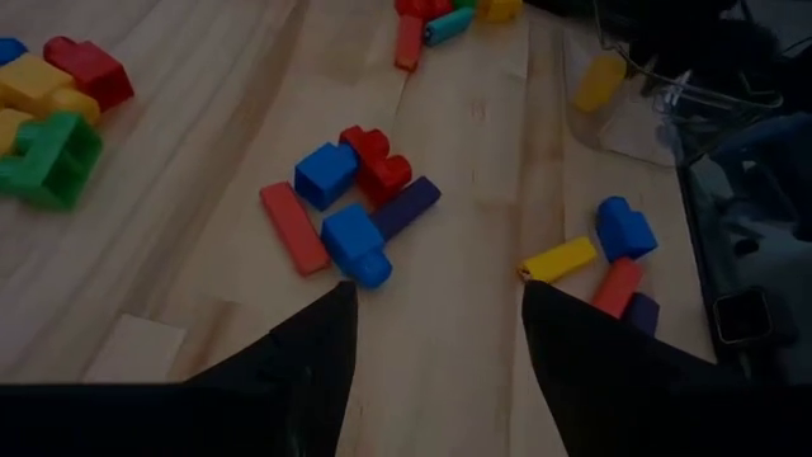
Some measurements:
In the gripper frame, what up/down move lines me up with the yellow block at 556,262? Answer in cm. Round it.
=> down by 9 centimeters
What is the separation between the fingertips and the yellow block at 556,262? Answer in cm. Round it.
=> 27 centimeters
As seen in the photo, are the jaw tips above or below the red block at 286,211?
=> below
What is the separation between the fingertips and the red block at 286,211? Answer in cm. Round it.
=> 23 centimeters
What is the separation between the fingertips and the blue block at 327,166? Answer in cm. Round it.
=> 23 centimeters
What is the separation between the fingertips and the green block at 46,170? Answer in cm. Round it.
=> 30 centimeters
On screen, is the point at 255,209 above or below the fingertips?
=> above
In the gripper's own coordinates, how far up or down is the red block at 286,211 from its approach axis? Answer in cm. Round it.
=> down by 4 centimeters
